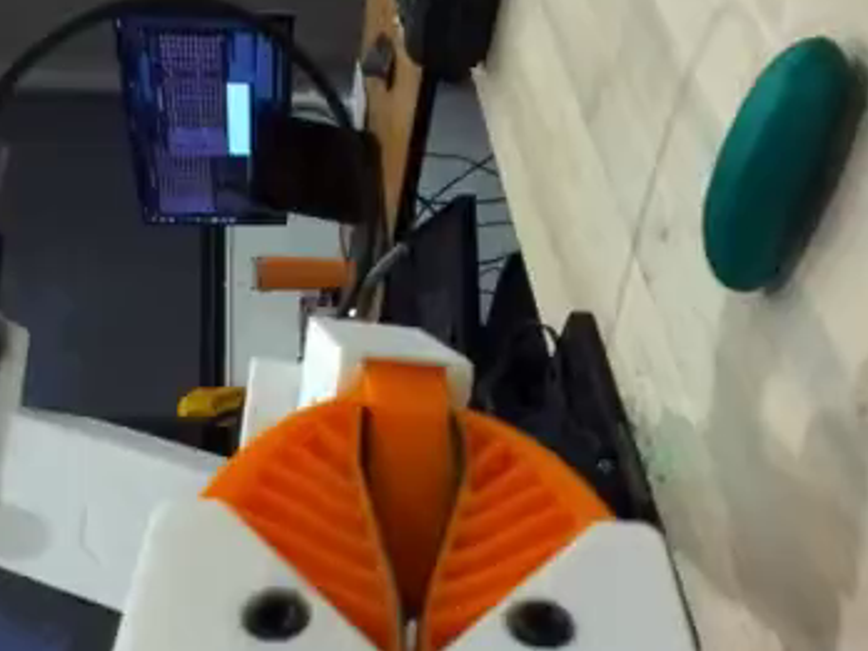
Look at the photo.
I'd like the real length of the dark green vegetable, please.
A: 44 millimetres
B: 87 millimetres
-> B
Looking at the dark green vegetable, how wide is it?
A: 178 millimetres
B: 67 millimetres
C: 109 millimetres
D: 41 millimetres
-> D
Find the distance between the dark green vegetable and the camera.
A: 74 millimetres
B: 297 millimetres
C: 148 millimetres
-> B
